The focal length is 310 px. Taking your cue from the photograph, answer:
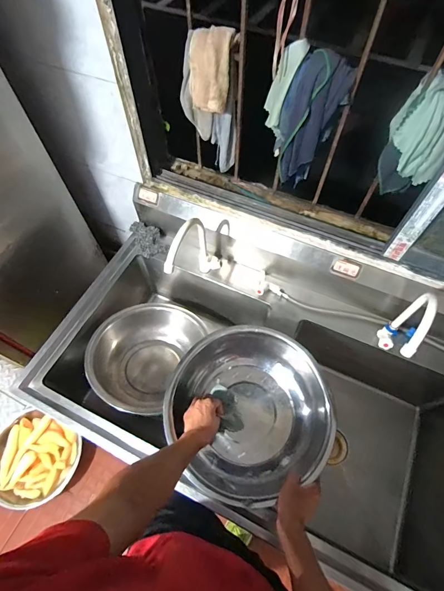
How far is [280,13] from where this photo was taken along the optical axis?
60.5 cm

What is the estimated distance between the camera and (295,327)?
3.093 feet

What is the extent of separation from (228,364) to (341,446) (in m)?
0.537

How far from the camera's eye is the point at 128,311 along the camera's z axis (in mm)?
1037

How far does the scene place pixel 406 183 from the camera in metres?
0.764

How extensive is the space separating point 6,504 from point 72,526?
1407 mm

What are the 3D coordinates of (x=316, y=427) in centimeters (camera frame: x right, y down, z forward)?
(21.9, 30.7, 73.1)

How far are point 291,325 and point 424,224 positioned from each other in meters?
0.423

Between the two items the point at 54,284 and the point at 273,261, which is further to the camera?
the point at 54,284

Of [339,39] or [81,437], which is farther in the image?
[81,437]

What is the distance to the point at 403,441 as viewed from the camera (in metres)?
1.005

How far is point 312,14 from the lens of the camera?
0.607 metres

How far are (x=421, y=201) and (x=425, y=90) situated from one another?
0.210 meters

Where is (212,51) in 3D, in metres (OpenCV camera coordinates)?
(-0.021, -0.553, 0.711)

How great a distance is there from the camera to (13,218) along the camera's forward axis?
48.75 inches

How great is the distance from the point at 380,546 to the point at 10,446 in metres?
1.512

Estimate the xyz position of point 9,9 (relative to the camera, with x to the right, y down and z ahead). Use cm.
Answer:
(-49.4, -66.4, 72.9)

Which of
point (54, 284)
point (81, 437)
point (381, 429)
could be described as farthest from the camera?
point (81, 437)

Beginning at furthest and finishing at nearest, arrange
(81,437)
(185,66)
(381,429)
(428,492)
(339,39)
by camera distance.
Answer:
(81,437)
(381,429)
(428,492)
(185,66)
(339,39)

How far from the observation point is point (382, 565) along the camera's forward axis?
0.921 m

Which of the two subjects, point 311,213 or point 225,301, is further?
point 225,301

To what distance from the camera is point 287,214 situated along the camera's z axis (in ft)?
3.143

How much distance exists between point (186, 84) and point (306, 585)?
106.6 centimetres
